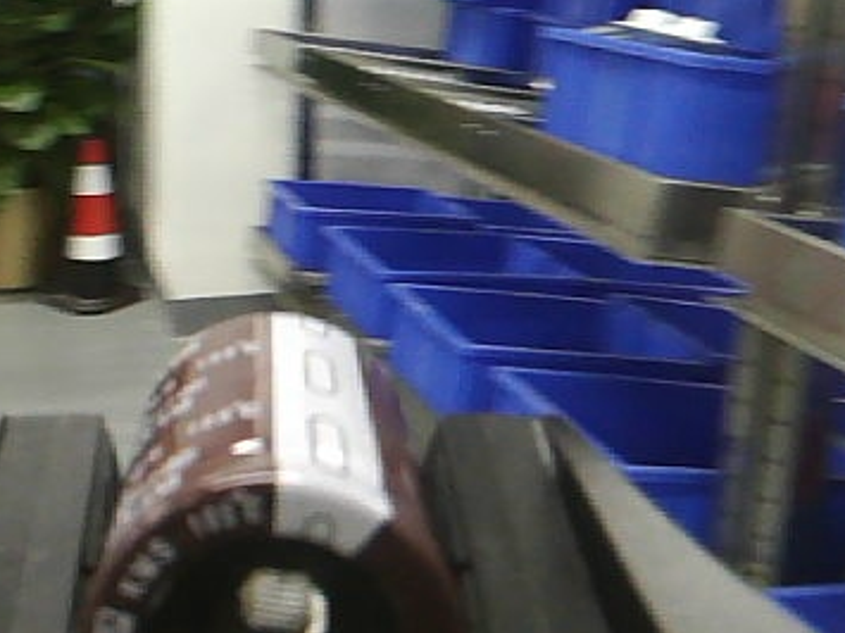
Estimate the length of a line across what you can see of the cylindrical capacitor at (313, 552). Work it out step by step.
Real span ≈ 2.6 cm
Edges: (103, 552), (441, 552)
Apparent span = 441 − 103 = 338 px
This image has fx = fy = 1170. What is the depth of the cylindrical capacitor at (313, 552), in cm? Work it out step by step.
Depth = focal length × real span / apparent span = 1170 × 2.6 / 338 = 9.0 cm
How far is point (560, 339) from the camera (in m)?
2.314
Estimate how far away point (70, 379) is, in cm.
290.3
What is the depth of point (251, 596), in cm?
9.2
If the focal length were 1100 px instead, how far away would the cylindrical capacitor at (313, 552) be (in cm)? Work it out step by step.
Depth = focal length × real span / apparent span = 1100 × 2.6 / 338 = 8.5 cm
